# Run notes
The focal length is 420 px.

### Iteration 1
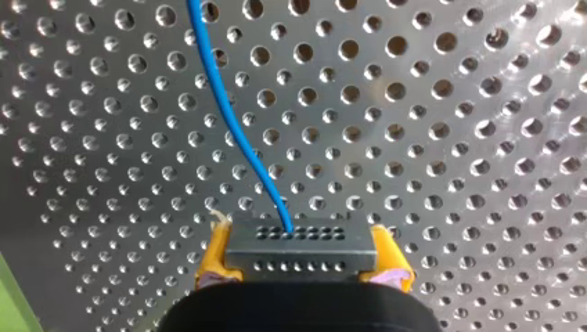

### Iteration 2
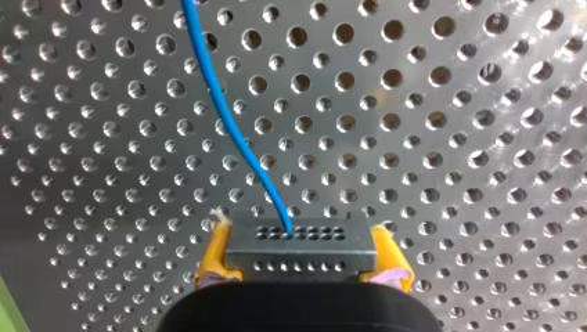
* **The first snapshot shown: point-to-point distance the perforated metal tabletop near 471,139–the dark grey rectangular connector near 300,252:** 129 mm.
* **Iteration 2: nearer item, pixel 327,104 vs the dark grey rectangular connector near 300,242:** The dark grey rectangular connector near 300,242.
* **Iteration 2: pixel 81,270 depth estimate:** 269 mm.
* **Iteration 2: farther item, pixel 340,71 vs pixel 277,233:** Pixel 340,71.
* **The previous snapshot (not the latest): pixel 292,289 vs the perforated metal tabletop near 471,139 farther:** The perforated metal tabletop near 471,139.
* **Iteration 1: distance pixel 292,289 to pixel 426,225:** 161 mm.
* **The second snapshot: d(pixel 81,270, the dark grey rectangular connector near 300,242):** 219 mm.
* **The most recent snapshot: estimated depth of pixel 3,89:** 209 mm.
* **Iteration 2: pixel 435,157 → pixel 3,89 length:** 217 mm.
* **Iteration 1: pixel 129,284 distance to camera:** 276 mm.
